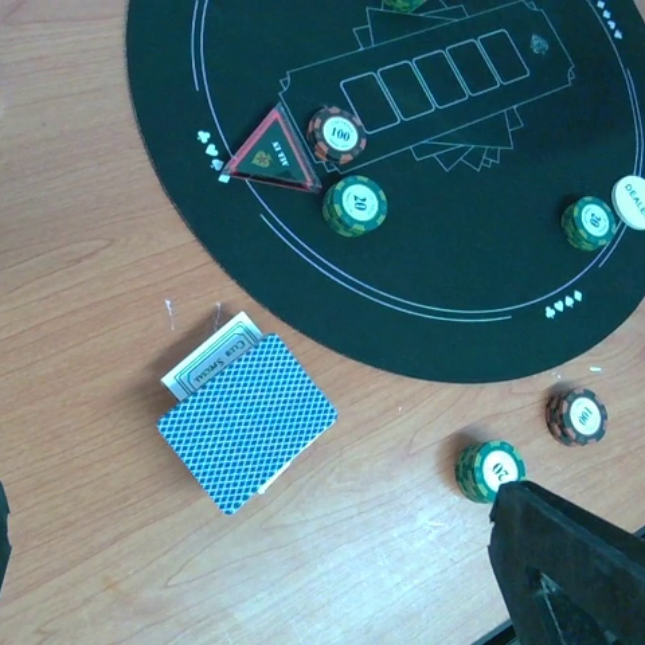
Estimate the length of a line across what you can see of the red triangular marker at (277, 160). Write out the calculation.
Physical span ≈ 5.8 cm
Edge pixels: (250, 137), (314, 191)
Apparent span = √((314 − 250)² + (191 − 137)²) = 84 px
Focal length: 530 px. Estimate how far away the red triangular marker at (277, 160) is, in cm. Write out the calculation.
Distance from the camera = focal length × physical span ÷ apparent span = 530 × 5.8 ÷ 84 = 36.6 cm
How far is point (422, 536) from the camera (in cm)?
34.2
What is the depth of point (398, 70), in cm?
41.0
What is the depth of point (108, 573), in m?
0.294
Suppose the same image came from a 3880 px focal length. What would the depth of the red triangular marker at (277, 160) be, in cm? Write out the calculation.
Distance from the camera = focal length × physical span ÷ apparent span = 3880 × 5.8 ÷ 84 = 267.9 cm
